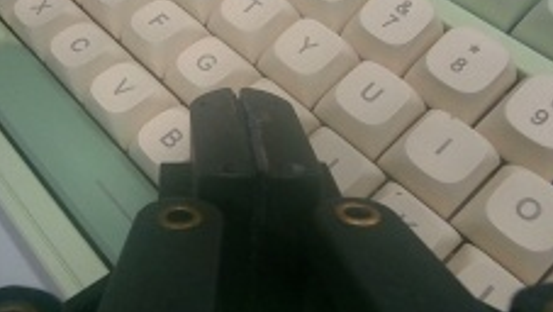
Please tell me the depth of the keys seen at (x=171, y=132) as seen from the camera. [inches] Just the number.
4.6
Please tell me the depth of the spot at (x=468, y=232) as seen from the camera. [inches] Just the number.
4.3
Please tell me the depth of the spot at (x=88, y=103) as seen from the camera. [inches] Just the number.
4.9
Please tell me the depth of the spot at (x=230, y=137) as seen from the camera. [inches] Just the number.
3.4
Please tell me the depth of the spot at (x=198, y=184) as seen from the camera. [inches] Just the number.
3.1
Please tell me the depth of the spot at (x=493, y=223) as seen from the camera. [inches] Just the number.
4.2
